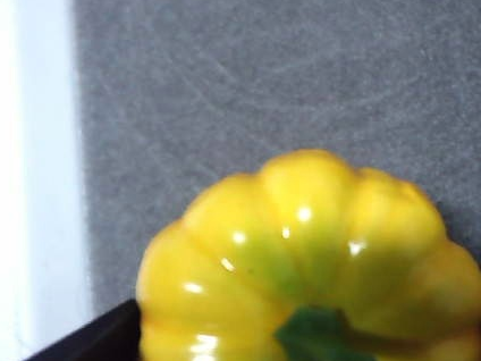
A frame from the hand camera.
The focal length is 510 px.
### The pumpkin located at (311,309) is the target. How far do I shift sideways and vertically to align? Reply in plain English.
The sideways and vertical offset from the gripper's axis to the pumpkin located at (311,309) is 0.001 m left and 0.019 m up.

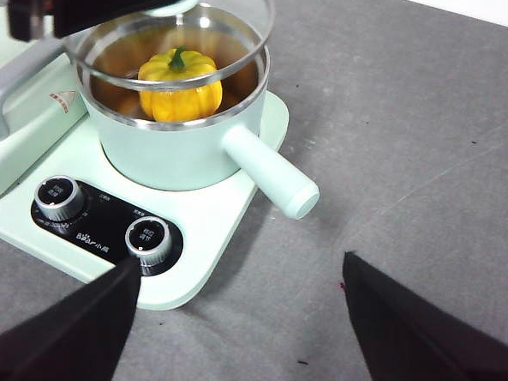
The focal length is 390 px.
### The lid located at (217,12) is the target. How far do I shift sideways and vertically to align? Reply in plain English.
The sideways and vertical offset from the gripper's axis to the lid located at (217,12) is 0.021 m left and 0.081 m up.

